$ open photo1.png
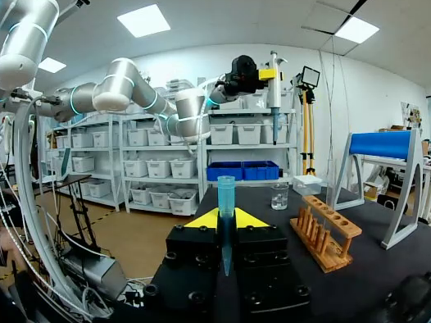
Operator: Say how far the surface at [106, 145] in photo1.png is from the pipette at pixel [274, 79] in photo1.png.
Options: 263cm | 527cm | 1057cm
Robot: 263cm
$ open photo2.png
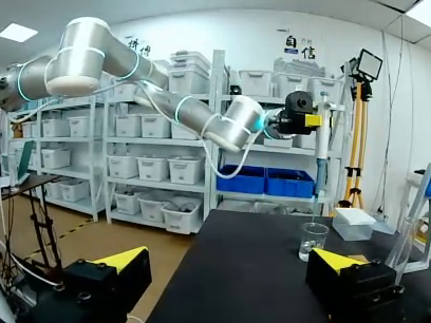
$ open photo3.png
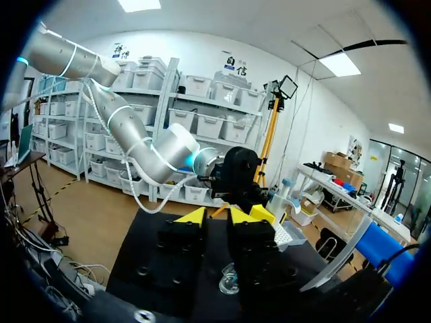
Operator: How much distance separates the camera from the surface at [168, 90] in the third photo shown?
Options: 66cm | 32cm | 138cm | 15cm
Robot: 138cm
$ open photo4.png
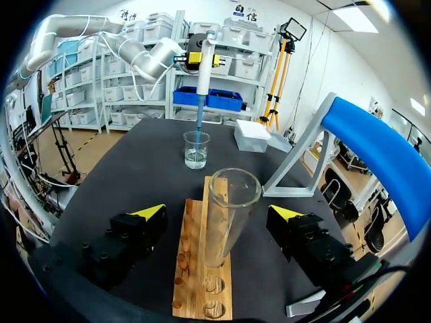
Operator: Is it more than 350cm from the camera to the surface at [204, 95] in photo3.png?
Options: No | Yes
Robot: No
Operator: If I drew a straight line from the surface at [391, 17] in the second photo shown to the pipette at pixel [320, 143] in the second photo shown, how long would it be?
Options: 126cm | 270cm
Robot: 270cm
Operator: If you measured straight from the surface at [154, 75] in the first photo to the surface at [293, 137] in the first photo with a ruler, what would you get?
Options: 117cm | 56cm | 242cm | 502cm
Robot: 242cm
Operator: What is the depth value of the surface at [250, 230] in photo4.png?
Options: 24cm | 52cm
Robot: 24cm
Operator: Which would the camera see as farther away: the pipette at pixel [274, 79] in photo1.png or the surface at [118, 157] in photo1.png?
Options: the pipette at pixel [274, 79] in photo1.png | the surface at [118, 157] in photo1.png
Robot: the surface at [118, 157] in photo1.png
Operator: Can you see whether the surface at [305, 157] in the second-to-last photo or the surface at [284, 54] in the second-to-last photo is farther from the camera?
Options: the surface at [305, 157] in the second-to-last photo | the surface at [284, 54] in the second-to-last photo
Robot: the surface at [305, 157] in the second-to-last photo
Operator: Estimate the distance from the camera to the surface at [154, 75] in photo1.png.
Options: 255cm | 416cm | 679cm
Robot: 255cm
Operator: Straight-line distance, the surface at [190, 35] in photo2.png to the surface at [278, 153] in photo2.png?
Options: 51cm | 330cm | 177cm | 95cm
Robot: 177cm
